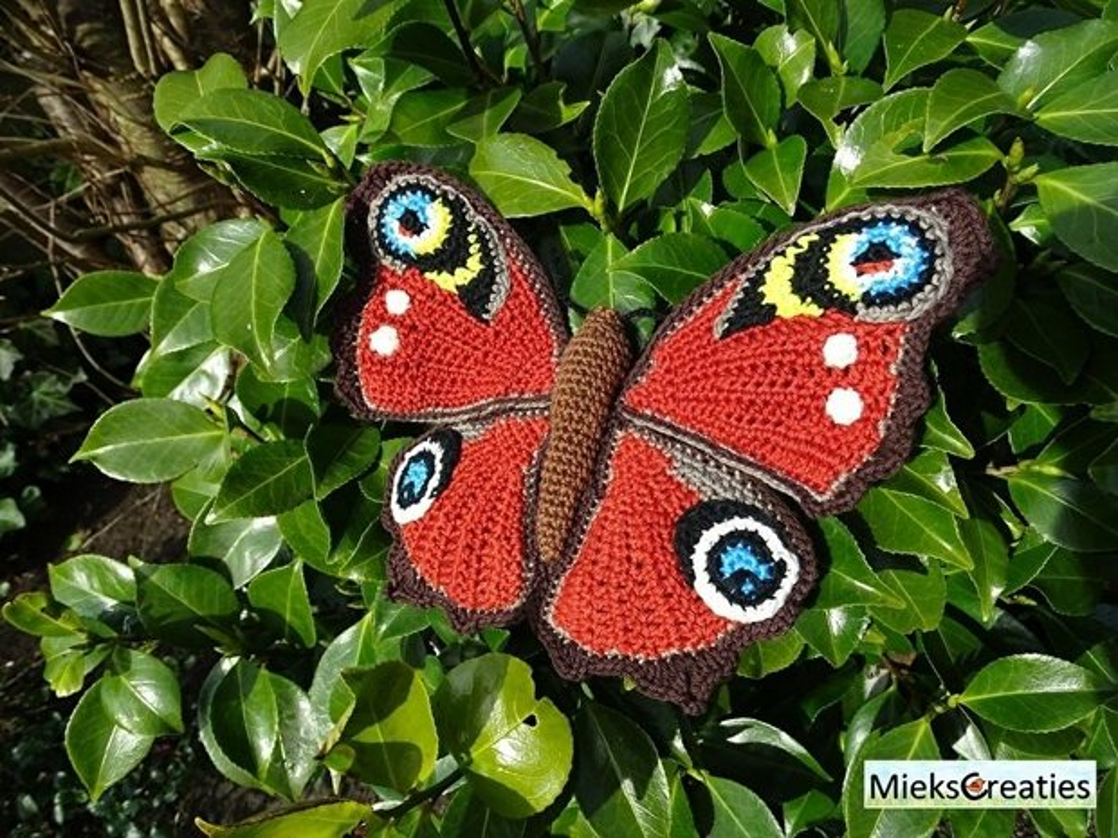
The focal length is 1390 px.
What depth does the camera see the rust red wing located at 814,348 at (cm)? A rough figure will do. 53 cm
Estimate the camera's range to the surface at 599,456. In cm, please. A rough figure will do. 58 cm
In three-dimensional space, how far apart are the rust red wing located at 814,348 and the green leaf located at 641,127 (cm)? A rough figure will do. 13 cm
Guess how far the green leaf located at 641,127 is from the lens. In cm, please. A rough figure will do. 59 cm
